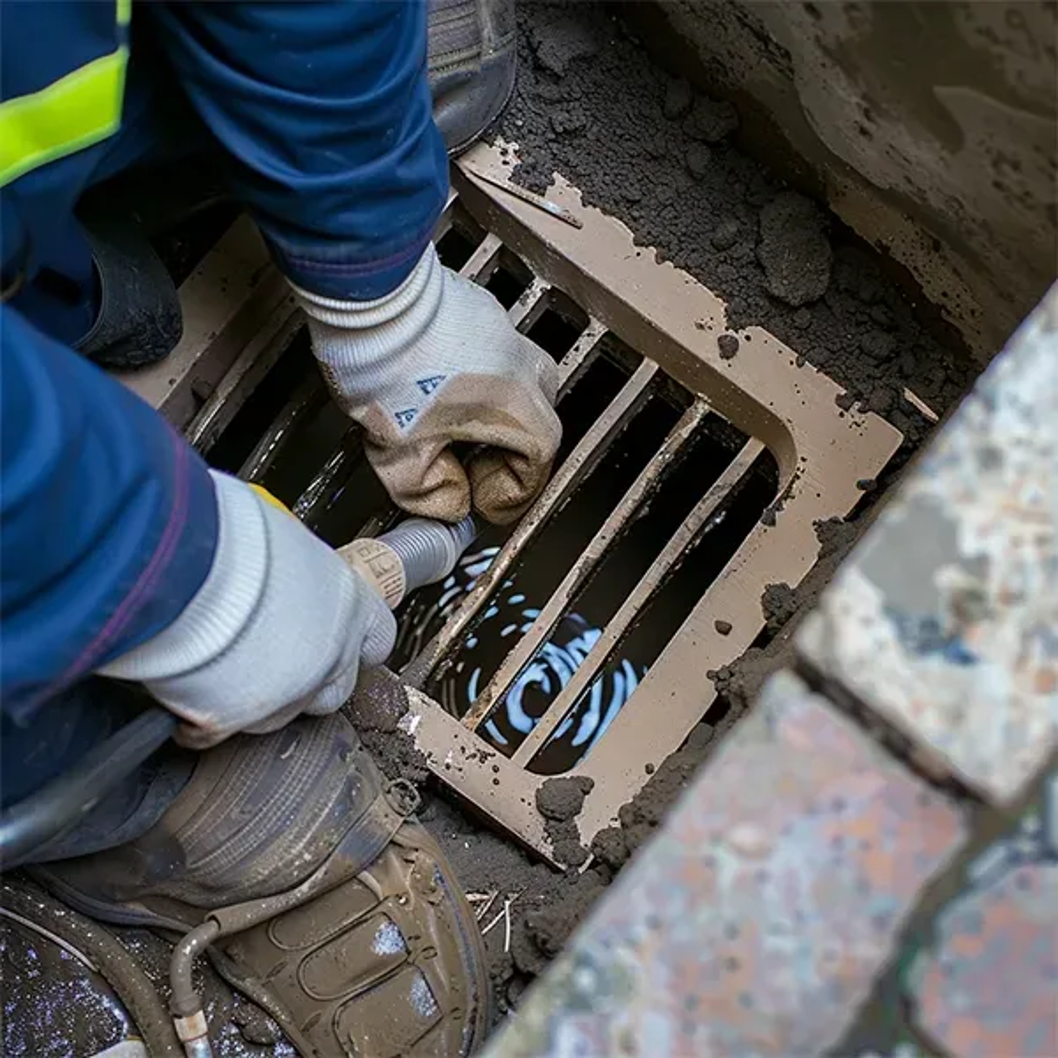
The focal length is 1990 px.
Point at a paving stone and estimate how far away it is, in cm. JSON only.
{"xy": [750, 900], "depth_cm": 80.7}
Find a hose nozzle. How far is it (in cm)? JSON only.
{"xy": [409, 556], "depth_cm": 119.3}
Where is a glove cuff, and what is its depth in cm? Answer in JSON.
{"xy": [214, 593], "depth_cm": 98.6}
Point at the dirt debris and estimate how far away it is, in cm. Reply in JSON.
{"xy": [794, 249], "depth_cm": 121.9}
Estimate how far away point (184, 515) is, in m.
0.95
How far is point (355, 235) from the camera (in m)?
1.06
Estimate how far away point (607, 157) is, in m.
1.26
